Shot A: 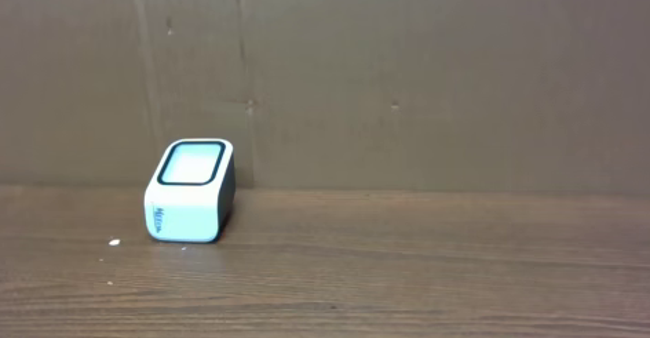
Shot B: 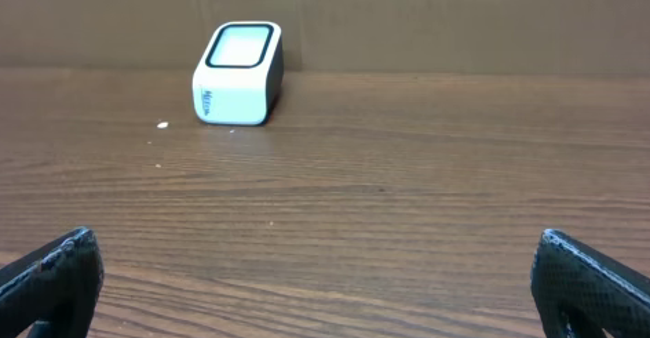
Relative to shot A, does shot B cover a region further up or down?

Down.

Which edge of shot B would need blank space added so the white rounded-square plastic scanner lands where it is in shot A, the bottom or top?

Top.

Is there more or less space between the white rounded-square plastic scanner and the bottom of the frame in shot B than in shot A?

More.

